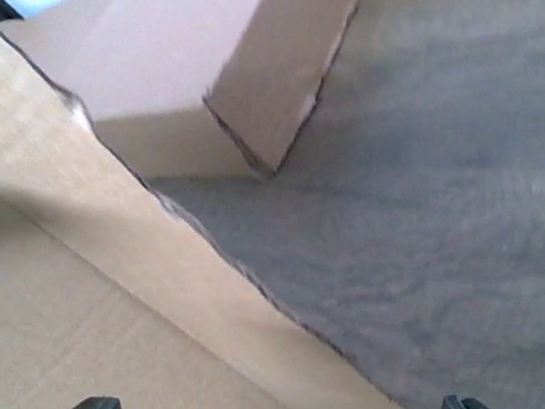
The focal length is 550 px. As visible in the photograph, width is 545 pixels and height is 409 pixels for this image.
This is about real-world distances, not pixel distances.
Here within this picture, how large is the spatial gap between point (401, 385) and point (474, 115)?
129 mm

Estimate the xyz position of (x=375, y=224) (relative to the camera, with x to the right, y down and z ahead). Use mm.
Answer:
(47, 9, 251)

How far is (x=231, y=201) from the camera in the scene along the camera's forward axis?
0.318 meters

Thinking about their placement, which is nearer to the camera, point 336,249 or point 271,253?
point 336,249

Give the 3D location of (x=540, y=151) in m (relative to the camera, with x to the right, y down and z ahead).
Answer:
(0.109, -0.022, 0.225)

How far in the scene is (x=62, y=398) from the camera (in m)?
0.157

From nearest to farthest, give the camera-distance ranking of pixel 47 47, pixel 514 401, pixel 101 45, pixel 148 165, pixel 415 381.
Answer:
pixel 514 401 → pixel 415 381 → pixel 148 165 → pixel 101 45 → pixel 47 47

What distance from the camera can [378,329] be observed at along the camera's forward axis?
0.722ft

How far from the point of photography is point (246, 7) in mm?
302

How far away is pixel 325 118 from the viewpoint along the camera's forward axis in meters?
0.312

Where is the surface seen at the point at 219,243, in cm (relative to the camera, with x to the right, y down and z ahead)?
(-2.9, 2.2, 30.4)

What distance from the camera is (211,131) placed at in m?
0.290

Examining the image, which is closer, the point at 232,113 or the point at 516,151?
the point at 516,151

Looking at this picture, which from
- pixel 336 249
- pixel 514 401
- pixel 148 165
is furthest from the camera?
pixel 148 165

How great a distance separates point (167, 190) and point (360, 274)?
0.167 m

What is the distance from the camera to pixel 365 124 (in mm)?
291

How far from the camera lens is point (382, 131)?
28.1 centimetres

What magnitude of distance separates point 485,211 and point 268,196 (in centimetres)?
11.9

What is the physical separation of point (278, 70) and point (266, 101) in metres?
0.021

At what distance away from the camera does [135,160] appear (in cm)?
36.7

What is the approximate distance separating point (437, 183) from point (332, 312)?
74 millimetres

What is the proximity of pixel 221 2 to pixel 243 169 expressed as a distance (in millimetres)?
99

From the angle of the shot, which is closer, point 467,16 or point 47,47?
point 467,16
